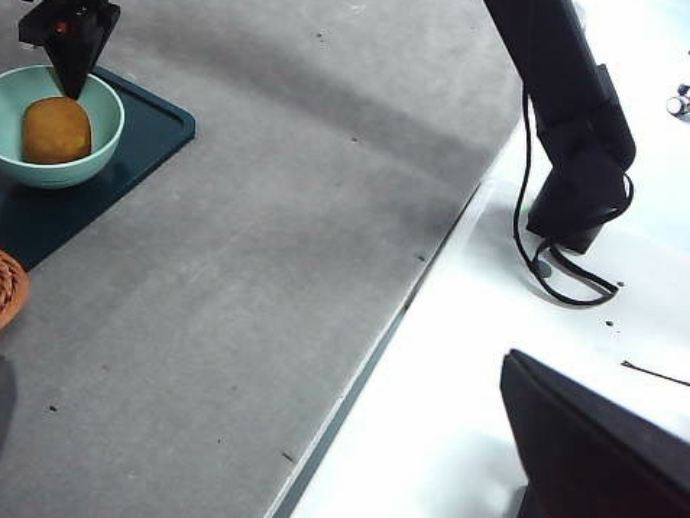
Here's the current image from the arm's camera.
width of the orange-brown fruit - 54 millimetres
